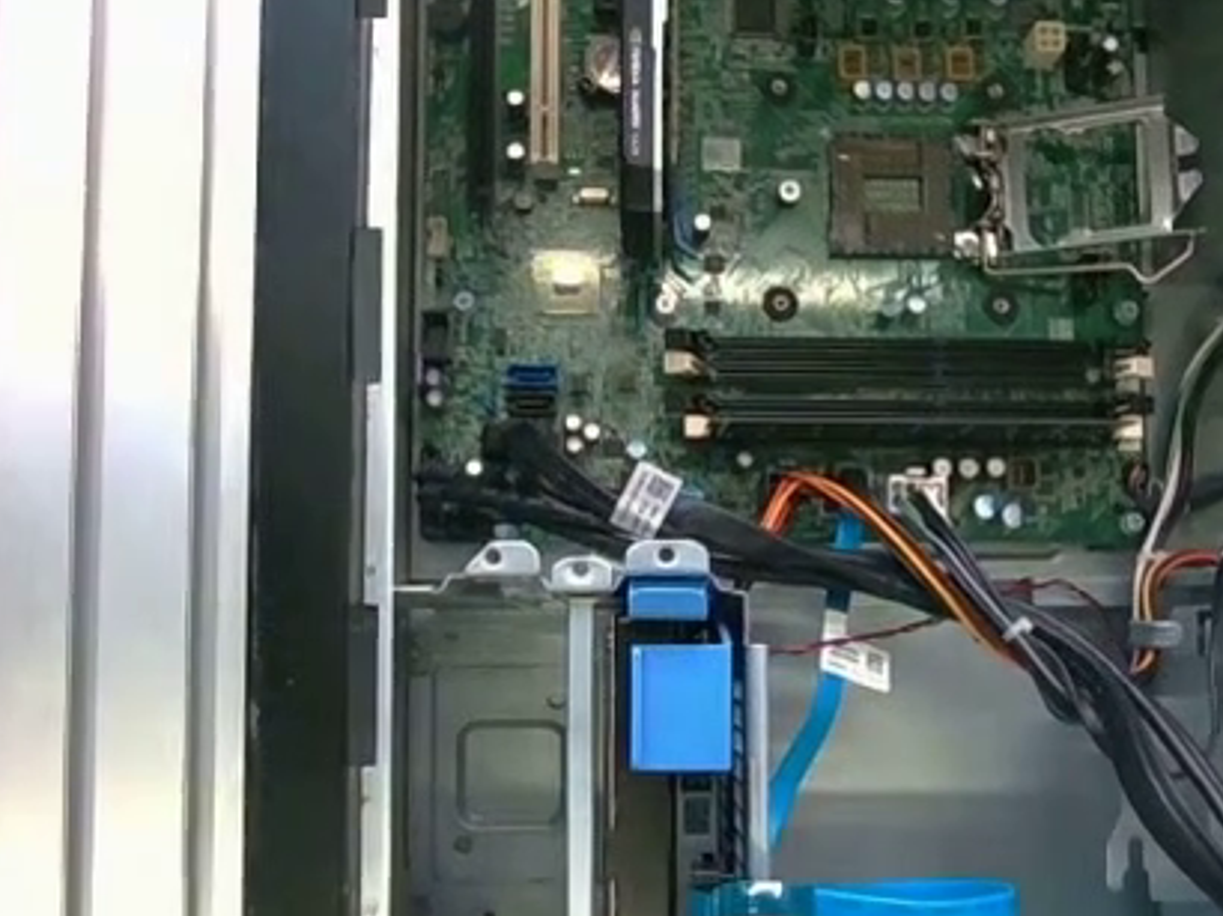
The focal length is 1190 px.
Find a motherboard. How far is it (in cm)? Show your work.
Pixel: (800, 177)
Edge pixels: (426, 172), (1171, 190)
Apparent size = √((1171 − 426)² + (190 − 172)²) = 745 px
Physical size ≈ 24.7 cm
Distance = focal length × physical size / apparent size = 1190 × 24.7 / 745 = 39.5 cm
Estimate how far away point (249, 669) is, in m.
0.23
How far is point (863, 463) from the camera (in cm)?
39.2
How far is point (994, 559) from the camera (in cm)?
40.8
